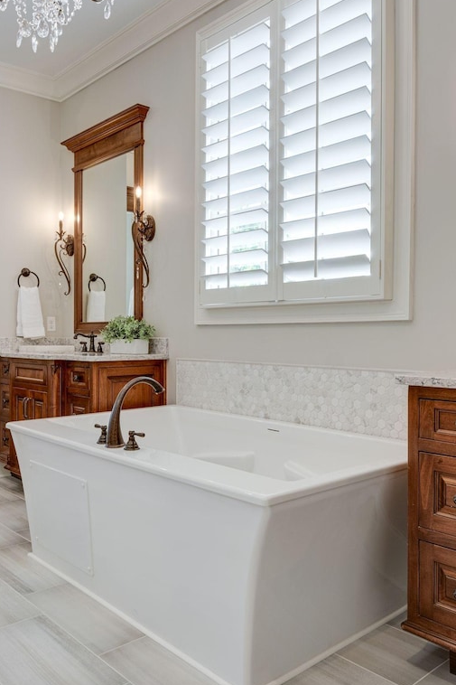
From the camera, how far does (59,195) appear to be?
15.7 feet

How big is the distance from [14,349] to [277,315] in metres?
2.34

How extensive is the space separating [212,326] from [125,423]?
73cm

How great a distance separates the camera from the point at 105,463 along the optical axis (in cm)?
217

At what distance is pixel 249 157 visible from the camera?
3.07 m

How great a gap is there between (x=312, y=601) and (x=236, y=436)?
1.24m

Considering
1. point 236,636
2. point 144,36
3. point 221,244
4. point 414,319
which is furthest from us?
point 144,36

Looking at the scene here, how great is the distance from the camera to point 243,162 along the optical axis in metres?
3.11

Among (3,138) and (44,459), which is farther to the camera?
(3,138)

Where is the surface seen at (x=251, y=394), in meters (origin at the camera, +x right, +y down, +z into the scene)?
(0.12, 0.27, 3.14)

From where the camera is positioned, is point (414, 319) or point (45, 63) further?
point (45, 63)

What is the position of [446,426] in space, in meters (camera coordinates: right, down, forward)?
(0.65, 0.25, 1.79)

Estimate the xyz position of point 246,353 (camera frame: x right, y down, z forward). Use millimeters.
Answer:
(95, 60, 3199)

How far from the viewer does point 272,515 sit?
160 centimetres

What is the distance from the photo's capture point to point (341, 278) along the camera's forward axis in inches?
104

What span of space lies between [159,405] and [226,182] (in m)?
1.38

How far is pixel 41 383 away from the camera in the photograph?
12.4 ft

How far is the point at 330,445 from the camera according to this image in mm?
2556

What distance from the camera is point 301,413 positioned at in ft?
9.40

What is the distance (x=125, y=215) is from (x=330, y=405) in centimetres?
207

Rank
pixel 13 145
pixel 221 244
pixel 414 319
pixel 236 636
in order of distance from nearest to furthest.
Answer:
pixel 236 636 → pixel 414 319 → pixel 221 244 → pixel 13 145

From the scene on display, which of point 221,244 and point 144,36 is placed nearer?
point 221,244

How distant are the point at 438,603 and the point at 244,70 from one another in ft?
8.48
